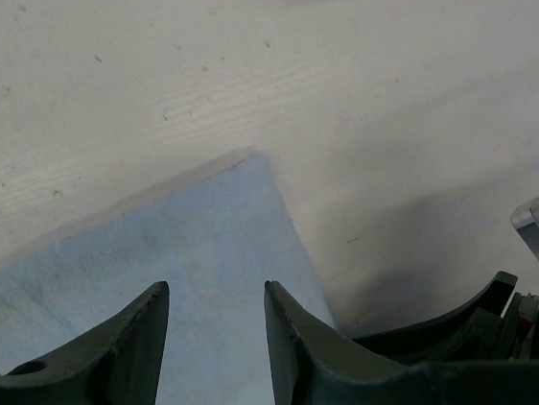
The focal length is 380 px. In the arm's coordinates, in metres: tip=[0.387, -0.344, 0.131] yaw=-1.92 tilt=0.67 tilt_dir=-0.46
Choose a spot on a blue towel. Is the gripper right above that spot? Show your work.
Blue towel: at (216, 239)
Going straight down, the gripper lands at: (208, 230)
Offset right in the picture ≈ 0.006 m
Offset up in the picture ≈ -0.006 m
Picture right, in the arm's axes = (cos(yaw), sin(yaw)) = (cos(-1.92), sin(-1.92)) = (-0.342, -0.940)
Picture up, in the arm's axes = (-sin(yaw), cos(yaw)) = (0.940, -0.342)
Move = offset right × picture right + offset up × picture up = 0.006 × (-0.342, -0.940) + (-0.006) × (0.940, -0.342) = (-0.008, -0.004) m
New position = tip + move = (0.387, -0.344) + (-0.008, -0.004) = (0.379, -0.348) m
Distance to move = √((-0.008)² + (-0.004)²) = 0.009 m
Lined up (within 0.02 m)? 0.009 < 0.02, so yes
